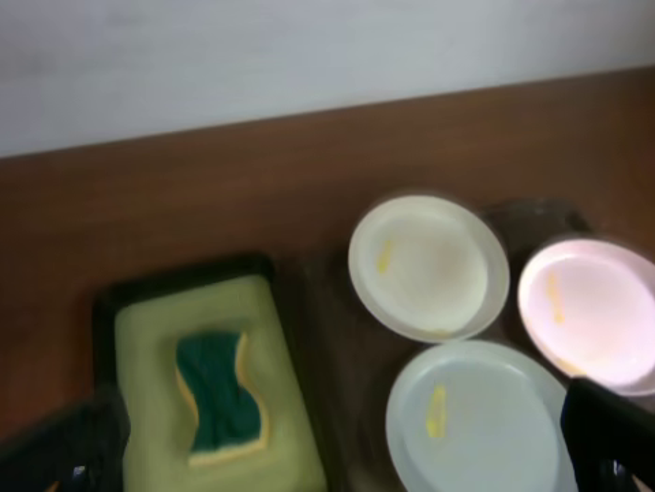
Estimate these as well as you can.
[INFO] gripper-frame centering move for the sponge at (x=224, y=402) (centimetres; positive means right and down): -11, 23
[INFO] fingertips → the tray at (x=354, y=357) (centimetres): 38
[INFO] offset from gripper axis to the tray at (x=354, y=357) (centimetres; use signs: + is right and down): 1, 24
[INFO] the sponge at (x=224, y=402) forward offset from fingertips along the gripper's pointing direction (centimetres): 23
